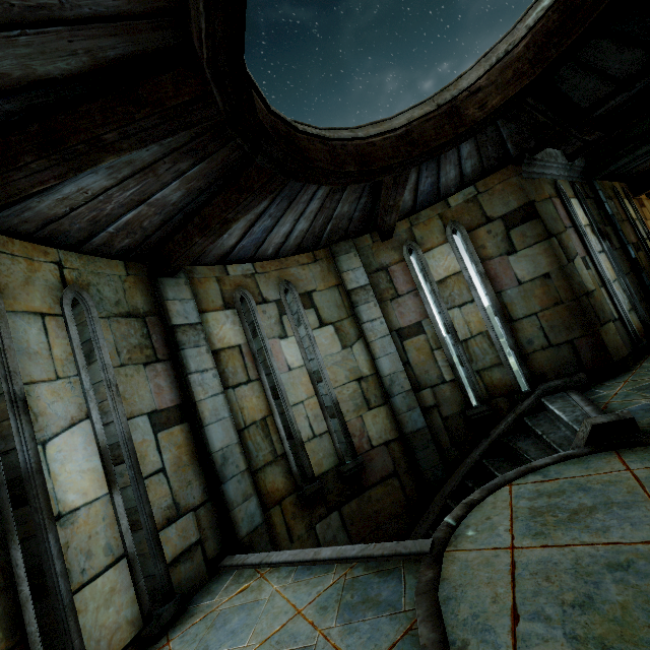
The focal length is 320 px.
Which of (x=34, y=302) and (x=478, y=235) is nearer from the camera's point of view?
(x=34, y=302)

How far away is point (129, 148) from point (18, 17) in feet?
2.58

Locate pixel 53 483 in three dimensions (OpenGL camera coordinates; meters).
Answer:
(-2.35, -1.38, -2.81)

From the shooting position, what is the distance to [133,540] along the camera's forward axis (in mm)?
3434

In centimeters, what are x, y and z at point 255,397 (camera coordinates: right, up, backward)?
(-112, -117, -525)

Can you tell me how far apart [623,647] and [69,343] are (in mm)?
4769

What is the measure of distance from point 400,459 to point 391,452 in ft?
0.71

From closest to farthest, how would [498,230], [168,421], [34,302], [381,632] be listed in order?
1. [381,632]
2. [34,302]
3. [168,421]
4. [498,230]

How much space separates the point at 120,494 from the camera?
10.9 ft

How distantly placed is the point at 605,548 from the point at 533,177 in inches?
241

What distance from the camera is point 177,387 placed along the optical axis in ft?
14.4

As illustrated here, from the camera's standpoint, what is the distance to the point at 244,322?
18.2 feet

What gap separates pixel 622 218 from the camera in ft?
27.3

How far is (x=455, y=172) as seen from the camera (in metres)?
5.48

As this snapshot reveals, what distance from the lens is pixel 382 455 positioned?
6.02 metres

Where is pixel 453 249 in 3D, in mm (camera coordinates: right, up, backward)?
(2532, 1491, -6406)

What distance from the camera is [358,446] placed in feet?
19.4

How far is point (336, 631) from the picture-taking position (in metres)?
2.39

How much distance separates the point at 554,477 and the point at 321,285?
4628 millimetres

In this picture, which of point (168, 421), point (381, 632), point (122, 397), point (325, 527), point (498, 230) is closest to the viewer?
point (381, 632)

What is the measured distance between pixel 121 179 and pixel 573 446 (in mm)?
5629

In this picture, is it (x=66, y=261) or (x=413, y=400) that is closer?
(x=66, y=261)

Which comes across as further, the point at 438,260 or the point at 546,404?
the point at 438,260
